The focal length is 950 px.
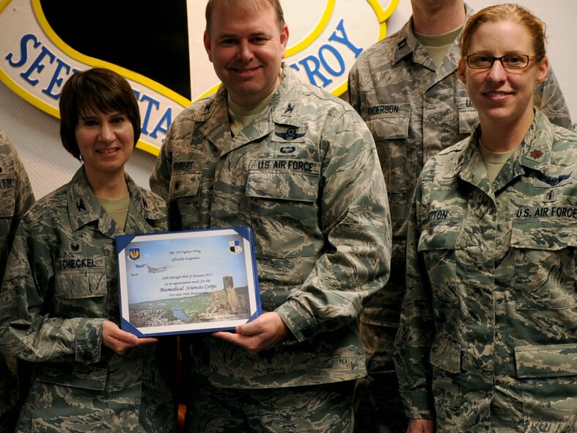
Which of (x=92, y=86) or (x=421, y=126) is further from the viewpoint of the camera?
(x=421, y=126)

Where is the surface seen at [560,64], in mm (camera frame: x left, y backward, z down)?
(-1096, -3901, -617)

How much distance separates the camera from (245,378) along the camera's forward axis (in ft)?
7.97

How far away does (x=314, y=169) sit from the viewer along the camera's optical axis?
98.9 inches

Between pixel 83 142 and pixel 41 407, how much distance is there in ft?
2.24

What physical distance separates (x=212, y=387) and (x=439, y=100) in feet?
3.58

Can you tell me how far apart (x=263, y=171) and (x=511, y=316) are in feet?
2.37

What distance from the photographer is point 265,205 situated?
251 cm

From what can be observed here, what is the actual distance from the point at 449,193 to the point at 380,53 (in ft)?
2.50

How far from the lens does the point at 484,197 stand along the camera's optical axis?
7.66 feet

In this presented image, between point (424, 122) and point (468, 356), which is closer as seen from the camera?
point (468, 356)

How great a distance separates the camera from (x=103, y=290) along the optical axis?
7.92 feet

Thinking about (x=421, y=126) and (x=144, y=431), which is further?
(x=421, y=126)

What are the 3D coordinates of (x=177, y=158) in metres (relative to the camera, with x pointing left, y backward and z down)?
(0.31, -2.64, -0.16)

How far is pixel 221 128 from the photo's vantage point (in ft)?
8.46

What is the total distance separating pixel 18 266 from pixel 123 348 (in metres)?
0.36

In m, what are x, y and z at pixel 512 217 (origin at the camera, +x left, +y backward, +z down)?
(-0.53, -2.29, 0.00)

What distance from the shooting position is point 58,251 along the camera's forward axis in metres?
2.44

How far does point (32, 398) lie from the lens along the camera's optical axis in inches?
94.9

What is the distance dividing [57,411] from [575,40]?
103 inches

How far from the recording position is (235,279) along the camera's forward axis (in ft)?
7.98
